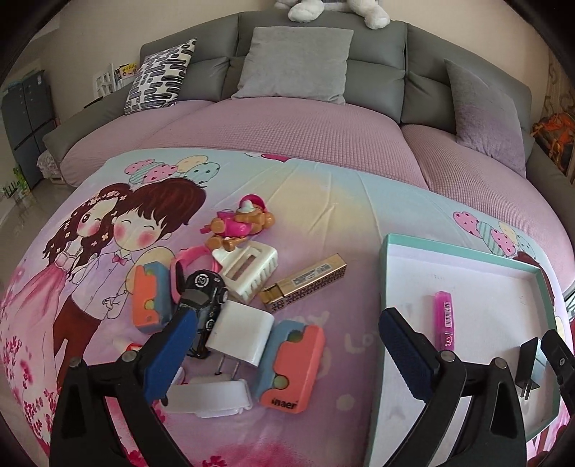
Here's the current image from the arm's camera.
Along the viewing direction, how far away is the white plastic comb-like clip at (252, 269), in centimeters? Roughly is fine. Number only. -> 18
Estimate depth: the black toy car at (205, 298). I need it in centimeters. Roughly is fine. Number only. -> 16
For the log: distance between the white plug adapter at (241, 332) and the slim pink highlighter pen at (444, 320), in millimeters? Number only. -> 178
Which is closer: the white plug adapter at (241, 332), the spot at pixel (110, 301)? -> white plug adapter at (241, 332)
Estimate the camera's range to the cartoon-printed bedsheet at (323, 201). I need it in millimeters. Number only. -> 274
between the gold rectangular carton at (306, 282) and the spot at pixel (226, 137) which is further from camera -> spot at pixel (226, 137)
